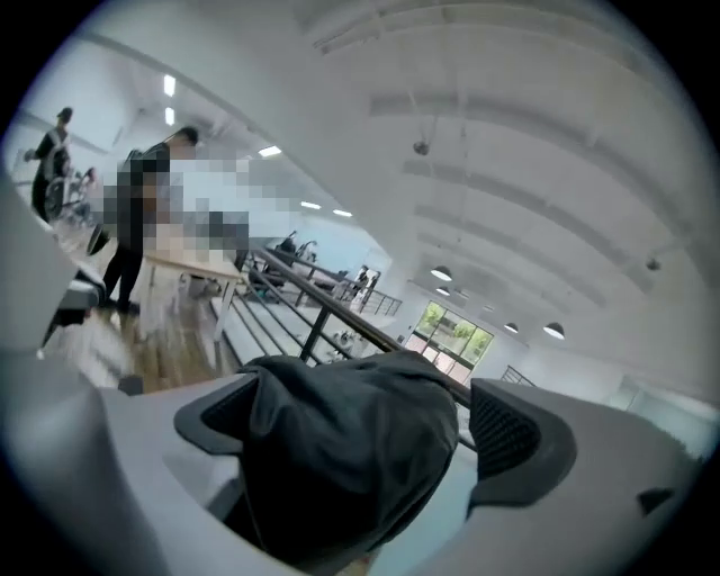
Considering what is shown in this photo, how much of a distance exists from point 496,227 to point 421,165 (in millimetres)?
2090

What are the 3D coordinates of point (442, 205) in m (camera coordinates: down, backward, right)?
(-2.047, -3.431, 1.891)

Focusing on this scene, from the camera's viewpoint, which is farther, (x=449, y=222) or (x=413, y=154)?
(x=449, y=222)

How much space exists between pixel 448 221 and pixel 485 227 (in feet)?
3.08

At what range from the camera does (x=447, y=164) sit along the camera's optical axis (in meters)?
2.34

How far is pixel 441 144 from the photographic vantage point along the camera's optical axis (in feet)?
6.54

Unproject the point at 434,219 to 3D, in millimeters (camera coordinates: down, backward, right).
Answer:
(-1985, -4120, 1985)

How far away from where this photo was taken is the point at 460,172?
7.649 feet

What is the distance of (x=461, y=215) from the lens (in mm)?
3355

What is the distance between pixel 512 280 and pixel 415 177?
4070 mm

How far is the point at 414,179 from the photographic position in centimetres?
314.8

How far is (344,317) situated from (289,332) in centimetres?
52.6

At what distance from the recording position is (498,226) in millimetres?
2907

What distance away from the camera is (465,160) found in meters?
2.03

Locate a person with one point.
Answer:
(141,226)

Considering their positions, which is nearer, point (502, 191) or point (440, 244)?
point (502, 191)

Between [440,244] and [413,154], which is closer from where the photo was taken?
[413,154]

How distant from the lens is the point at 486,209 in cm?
275.3

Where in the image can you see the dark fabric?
(350,451)
